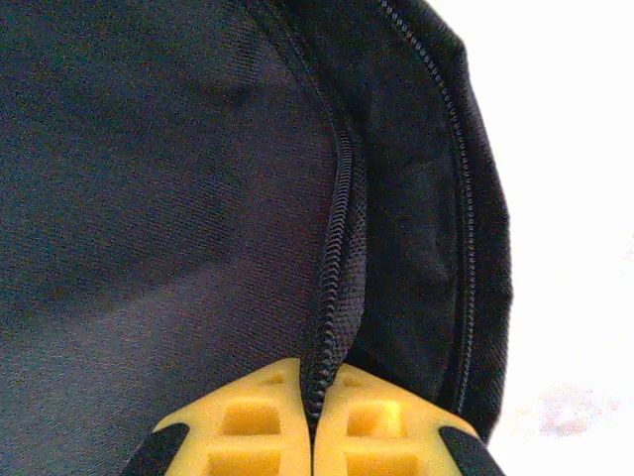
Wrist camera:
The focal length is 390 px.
Verify: the surface at (159, 57) has smaller depth from the camera than the surface at (190, 416).
A. Yes
B. No
Answer:
B. No
the surface at (633, 311) vs the surface at (275, 78), which is further away
A. the surface at (275, 78)
B. the surface at (633, 311)
Answer:
B. the surface at (633, 311)
the depth at the surface at (623, 165)?
A. 0.125 m
B. 0.364 m
C. 0.213 m
D. 0.073 m
Answer:
C. 0.213 m
What is the distance between the camera and the surface at (499, 66)?
A. 0.191 m
B. 0.109 m
Answer:
A. 0.191 m
How far into the scene is the surface at (120, 105), counting from the camera?
A. 0.089 m
B. 0.131 m
Answer:
B. 0.131 m
How far is the surface at (190, 416) to the surface at (499, 66)?
A. 0.205 m
B. 0.097 m
C. 0.917 m
D. 0.434 m
Answer:
A. 0.205 m
